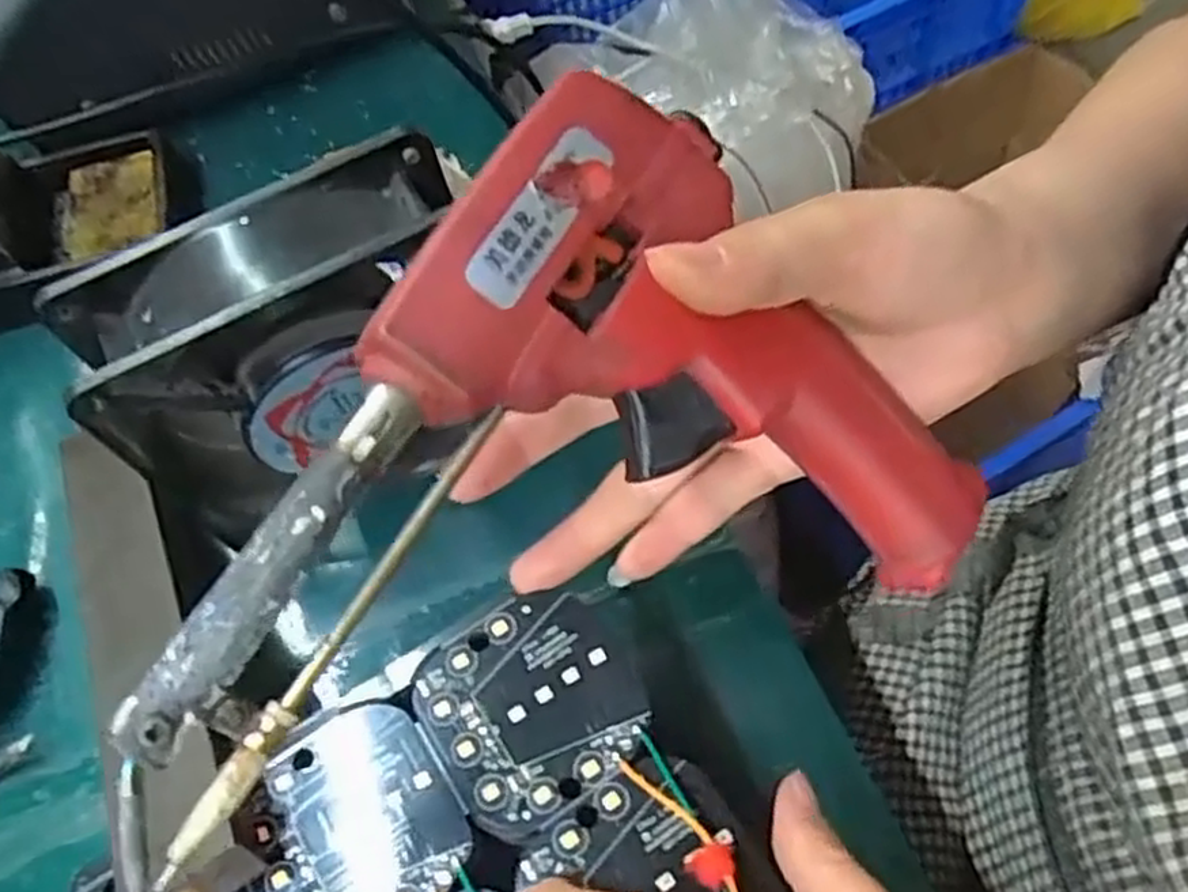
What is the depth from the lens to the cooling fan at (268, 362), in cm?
30.0
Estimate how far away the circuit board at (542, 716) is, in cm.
25.0
